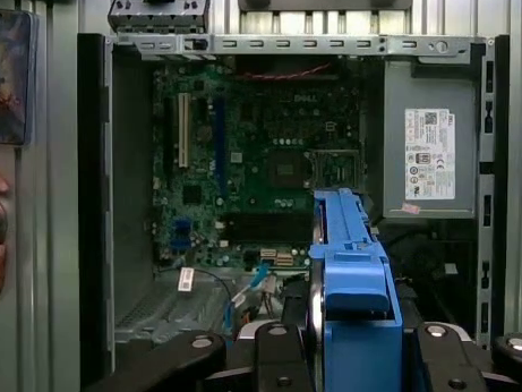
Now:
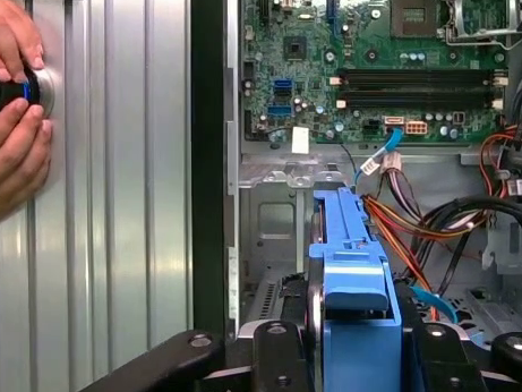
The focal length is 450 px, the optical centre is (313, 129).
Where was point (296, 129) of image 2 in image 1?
[184, 269]
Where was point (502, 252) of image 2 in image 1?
hidden
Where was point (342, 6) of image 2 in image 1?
[229, 162]
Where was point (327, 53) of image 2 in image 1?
[218, 199]
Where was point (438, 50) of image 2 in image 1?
[305, 197]
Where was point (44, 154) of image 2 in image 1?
out of view
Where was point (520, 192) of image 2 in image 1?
hidden
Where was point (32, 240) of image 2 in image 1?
out of view
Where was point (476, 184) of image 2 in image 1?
hidden
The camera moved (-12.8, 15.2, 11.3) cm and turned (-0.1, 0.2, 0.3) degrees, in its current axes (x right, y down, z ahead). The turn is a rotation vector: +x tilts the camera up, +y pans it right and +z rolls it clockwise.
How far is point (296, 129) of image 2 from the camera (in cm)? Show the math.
In image 1: (184, 269)
Lens distortion: small
Without the rotation = (184, 269) rotated by (0.1, -0.2, -0.3) degrees = (183, 269)
Disparity in y = 269 - 129 = 140 px
Pixels from centre = 269 - 129 = 140 px
Depth = (focal length × move down - pixels from centre × move ahead) / disparity = (450 × 15.2 - 140 × 11.3) / 140 = (6840 - 1582) / 140 = 5258 / 140 = 37.6 cm
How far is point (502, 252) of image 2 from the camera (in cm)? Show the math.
In image 1: hidden, so can't triangulate
Depth by eye ≈ 37.7 cm
